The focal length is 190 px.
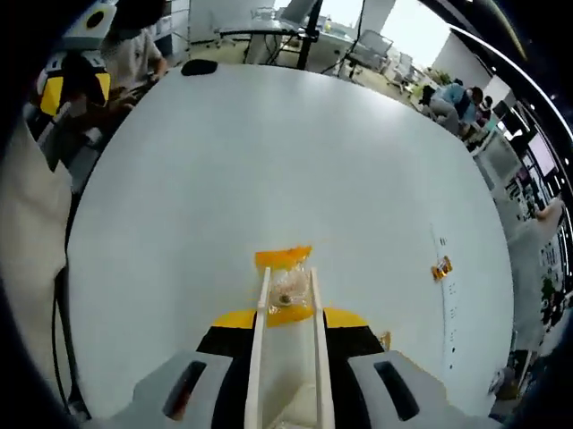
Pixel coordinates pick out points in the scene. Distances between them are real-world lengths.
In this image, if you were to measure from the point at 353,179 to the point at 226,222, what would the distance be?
0.177 metres

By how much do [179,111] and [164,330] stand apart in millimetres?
331

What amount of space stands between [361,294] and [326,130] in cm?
25.7

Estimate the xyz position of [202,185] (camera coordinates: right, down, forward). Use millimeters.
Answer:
(-102, -42, 202)

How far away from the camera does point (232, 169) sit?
219mm

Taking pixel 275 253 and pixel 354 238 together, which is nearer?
pixel 275 253

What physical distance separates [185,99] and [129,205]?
23.5 centimetres

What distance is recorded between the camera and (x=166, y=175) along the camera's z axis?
197 mm

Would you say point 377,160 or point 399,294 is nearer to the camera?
point 399,294

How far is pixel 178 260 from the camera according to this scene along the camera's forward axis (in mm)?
163

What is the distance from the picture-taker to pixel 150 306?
13.6 centimetres

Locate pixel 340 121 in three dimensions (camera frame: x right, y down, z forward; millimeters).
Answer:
(95, -186, 312)

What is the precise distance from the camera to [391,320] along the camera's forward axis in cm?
17.9

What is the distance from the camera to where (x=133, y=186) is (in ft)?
0.593

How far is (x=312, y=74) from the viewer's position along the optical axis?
1.324ft

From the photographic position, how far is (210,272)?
166mm

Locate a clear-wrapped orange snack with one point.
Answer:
(286, 288)
